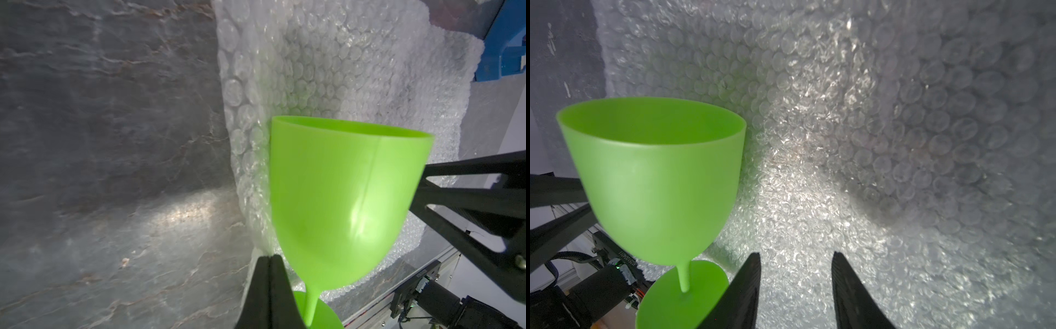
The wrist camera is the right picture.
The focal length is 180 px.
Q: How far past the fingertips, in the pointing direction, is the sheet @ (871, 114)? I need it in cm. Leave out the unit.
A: 4.1
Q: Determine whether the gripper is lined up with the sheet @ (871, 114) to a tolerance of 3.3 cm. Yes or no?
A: No
